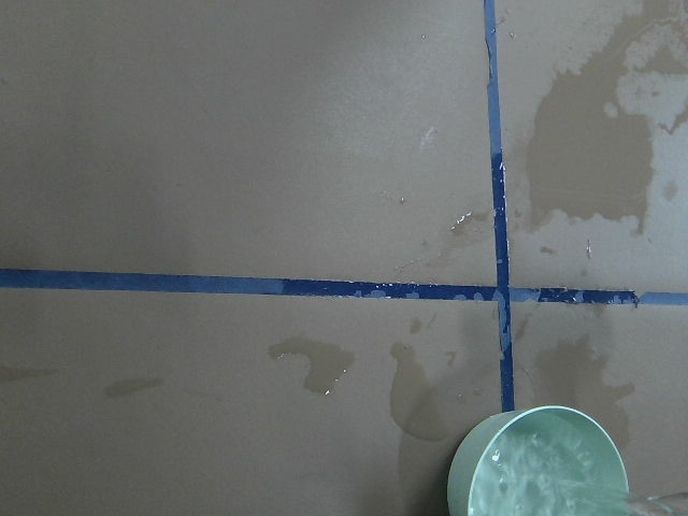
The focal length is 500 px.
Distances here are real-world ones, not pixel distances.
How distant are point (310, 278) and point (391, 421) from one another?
106 millimetres

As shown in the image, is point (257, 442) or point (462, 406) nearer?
point (257, 442)

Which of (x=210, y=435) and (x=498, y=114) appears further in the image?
(x=498, y=114)

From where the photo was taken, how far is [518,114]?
1.252ft

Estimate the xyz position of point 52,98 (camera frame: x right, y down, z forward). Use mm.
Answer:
(-163, -91, 278)

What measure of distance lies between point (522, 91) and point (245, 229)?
0.241 metres

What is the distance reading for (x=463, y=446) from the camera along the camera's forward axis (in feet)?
1.053

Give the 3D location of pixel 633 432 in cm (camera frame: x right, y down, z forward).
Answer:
(22.2, 13.2, 38.2)

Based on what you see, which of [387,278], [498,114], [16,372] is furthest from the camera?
[498,114]

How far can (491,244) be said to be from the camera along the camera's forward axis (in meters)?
0.360

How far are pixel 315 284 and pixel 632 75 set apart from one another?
0.336m

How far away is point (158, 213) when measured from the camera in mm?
289

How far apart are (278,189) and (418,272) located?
0.108 meters

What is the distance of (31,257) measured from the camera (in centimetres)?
26.5

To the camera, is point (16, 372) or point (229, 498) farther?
point (229, 498)

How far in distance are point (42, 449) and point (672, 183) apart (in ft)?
1.630

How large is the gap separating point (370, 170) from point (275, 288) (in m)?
0.102

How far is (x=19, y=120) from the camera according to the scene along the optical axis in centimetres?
27.1

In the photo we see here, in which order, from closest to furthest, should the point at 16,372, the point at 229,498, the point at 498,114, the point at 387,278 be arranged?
the point at 16,372
the point at 229,498
the point at 387,278
the point at 498,114

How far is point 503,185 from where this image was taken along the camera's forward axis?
0.369m

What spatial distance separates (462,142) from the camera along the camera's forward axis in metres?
0.362

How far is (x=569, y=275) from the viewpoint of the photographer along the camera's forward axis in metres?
0.379

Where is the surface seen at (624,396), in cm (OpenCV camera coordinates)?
(21.4, 10.4, 38.3)
